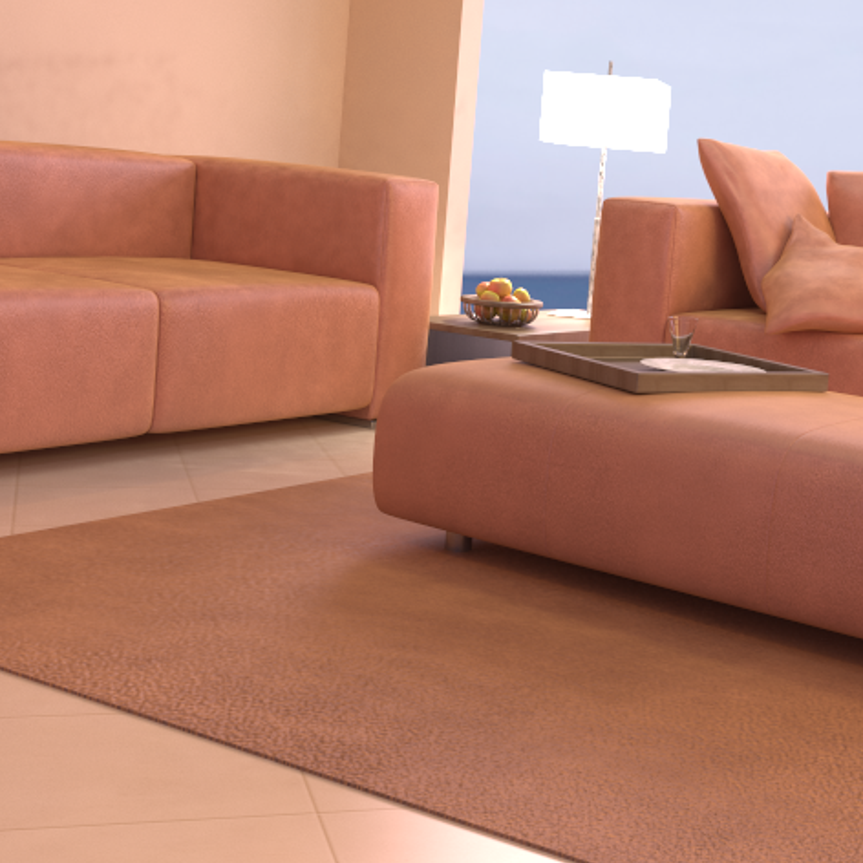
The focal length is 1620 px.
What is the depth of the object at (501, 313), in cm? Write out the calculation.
Edges: (460, 308), (538, 315)
Actual size: about 22.3 cm
Size in the image = sqrt((538 - 460)^2 + (315 - 308)^2) = 78 px
Depth = focal length * actual size / size in the image = 1620 * 22.3 / 78 = 463.2 cm
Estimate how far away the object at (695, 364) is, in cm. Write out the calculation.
Edges: (640, 363), (765, 369)
Actual size: about 23.5 cm
Size in the image = sqrt((765 - 640)^2 + (369 - 363)^2) = 125 px
Depth = focal length * actual size / size in the image = 1620 * 23.5 / 125 = 304.6 cm
